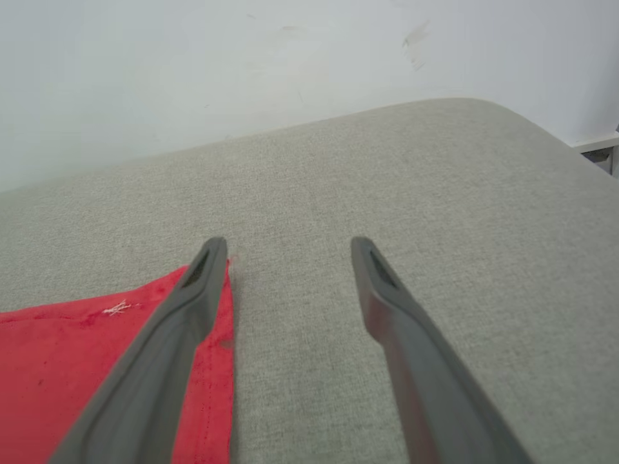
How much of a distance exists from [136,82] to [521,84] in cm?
69.4

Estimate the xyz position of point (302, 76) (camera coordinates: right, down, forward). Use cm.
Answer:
(-1.3, -26.6, 53.0)

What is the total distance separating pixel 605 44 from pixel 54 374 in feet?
2.955

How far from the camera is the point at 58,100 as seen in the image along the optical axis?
0.477 meters

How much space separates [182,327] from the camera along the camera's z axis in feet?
0.234

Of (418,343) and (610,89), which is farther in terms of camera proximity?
(610,89)

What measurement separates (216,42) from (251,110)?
0.392 feet

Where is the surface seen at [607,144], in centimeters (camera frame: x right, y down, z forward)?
(66.7, -19.6, 72.0)

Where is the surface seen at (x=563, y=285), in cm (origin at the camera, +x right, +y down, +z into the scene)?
(15.1, 3.2, 19.4)

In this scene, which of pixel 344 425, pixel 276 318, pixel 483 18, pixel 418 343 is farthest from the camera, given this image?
pixel 483 18

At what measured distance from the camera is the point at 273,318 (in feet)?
0.626

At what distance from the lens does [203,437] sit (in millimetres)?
147

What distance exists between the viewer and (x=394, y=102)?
1.940ft

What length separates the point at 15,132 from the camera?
495mm

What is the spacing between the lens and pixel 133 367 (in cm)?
6.0

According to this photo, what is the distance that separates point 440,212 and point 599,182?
0.138 metres

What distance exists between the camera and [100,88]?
479mm

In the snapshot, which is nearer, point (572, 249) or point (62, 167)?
point (572, 249)

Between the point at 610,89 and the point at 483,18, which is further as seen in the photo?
the point at 610,89

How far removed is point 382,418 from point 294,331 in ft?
0.204

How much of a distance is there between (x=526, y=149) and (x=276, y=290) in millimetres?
265

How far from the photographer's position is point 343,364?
171 mm

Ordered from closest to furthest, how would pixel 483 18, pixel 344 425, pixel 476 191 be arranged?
1. pixel 344 425
2. pixel 476 191
3. pixel 483 18
